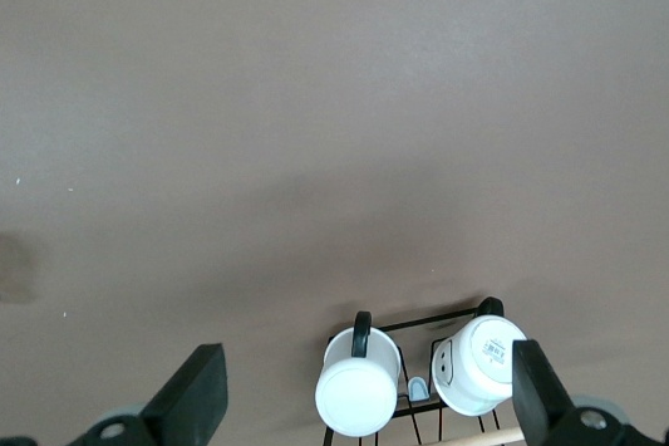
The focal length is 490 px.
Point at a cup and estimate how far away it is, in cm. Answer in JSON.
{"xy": [355, 390], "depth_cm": 51.1}
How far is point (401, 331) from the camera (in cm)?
65.8
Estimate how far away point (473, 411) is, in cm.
55.0
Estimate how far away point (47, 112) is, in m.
0.60
